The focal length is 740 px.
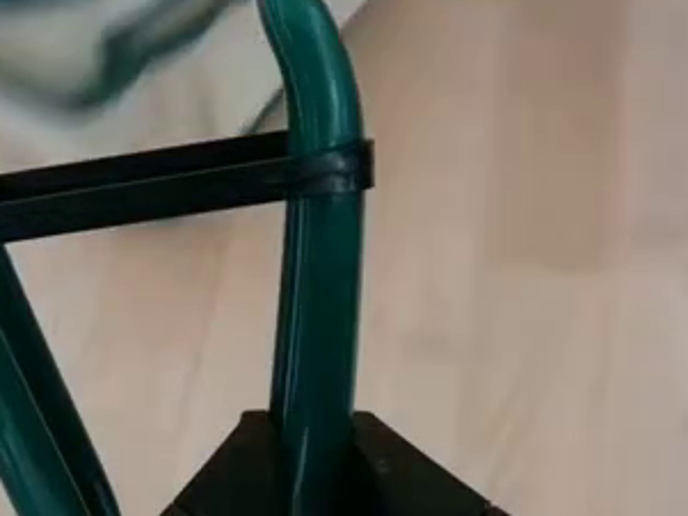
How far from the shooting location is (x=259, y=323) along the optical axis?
0.295 m

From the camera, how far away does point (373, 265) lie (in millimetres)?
308

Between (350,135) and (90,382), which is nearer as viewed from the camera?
(350,135)

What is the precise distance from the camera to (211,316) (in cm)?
29.6

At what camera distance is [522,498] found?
27.0 centimetres

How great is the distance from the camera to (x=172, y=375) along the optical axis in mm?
284

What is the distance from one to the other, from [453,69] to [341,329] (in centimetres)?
27.8

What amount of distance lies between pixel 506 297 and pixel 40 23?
0.651 ft

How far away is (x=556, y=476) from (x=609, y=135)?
14.9cm

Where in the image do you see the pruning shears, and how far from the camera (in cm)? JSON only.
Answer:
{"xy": [115, 195], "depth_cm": 9.0}

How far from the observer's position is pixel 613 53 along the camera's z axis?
35.7 centimetres

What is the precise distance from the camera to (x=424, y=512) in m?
0.073

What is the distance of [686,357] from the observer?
29.5cm

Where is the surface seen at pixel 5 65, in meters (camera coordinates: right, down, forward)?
(-0.094, -0.054, 0.198)

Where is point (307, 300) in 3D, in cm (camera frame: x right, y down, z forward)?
(-0.5, 0.5, 9.4)

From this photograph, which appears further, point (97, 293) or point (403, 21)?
point (403, 21)

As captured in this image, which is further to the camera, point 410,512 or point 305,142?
point 305,142

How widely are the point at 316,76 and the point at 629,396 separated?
23.2 centimetres
